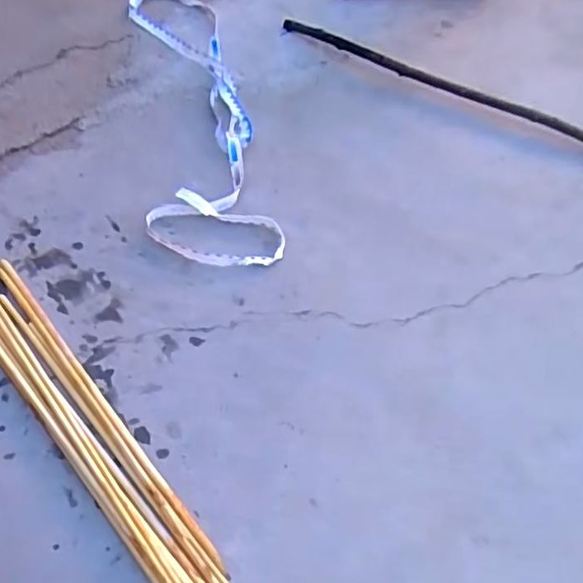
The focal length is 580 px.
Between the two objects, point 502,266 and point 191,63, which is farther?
point 191,63

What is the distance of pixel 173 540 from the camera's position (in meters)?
0.540

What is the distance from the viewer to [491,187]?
2.964 ft

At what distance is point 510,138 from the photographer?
96.3 cm

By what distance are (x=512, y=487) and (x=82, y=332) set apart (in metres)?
0.533

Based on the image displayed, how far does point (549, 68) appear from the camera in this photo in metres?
1.113

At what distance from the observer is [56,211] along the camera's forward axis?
2.606 feet

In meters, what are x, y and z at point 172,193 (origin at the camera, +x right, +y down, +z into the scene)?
(-0.169, -0.133, 0.827)

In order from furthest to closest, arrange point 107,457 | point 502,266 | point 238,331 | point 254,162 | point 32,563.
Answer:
point 254,162 → point 502,266 → point 238,331 → point 107,457 → point 32,563

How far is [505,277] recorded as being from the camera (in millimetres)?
816

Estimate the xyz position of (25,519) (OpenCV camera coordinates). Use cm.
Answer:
(-27.6, 23.6, 54.0)

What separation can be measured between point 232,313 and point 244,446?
182mm

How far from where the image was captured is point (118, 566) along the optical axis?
1.712 feet

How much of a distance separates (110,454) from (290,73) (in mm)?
737

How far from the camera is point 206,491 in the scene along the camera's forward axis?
1.932ft

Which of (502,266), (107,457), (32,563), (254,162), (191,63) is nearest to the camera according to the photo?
(32,563)

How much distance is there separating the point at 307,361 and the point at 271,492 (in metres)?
0.174

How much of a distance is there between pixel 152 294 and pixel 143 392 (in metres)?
0.142

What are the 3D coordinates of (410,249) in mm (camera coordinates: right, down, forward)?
(157, -50, 829)

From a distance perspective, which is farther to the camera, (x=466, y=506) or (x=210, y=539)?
(x=466, y=506)

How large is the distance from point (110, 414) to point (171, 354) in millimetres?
110

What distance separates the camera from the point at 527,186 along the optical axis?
0.893 metres

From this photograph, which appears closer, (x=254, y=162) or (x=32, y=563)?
(x=32, y=563)
